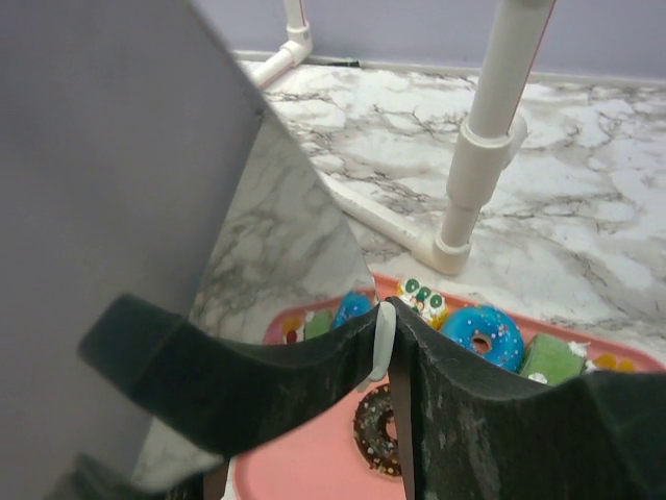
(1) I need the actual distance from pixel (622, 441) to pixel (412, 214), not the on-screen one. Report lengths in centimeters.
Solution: About 41.9 centimeters, straight-line.
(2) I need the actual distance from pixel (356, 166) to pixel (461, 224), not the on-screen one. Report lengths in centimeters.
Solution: About 19.9 centimeters, straight-line.
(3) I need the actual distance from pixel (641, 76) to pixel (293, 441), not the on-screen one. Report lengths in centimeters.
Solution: About 60.1 centimeters, straight-line.
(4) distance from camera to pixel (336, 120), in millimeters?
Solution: Around 537 millimeters.
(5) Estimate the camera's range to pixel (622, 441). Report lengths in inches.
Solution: 1.2 inches from the camera.
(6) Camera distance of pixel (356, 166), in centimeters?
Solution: Pixel (356, 166) sits about 48.8 centimeters away.
